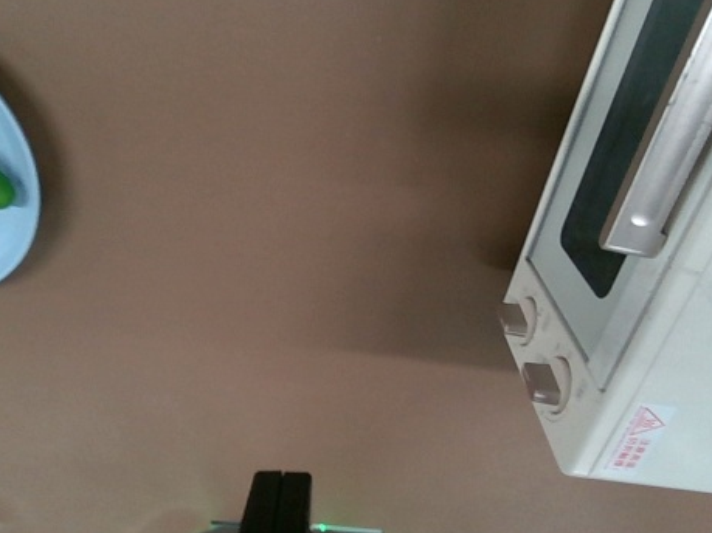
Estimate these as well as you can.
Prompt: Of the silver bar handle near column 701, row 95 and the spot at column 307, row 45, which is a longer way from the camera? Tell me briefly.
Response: The spot at column 307, row 45 is deeper.

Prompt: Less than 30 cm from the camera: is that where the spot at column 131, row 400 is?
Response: no

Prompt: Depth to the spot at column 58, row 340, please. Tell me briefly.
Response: Approximately 53.6 cm.

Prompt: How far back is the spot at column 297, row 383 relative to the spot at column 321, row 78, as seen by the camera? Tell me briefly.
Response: About 13.7 cm further away.

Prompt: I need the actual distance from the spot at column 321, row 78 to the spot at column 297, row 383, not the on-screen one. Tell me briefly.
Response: Just about 28.8 cm.

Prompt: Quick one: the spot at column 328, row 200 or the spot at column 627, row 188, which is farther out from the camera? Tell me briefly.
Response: I'd go with the spot at column 328, row 200.

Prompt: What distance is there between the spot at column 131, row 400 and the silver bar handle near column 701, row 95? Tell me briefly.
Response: I get 52.5 cm.

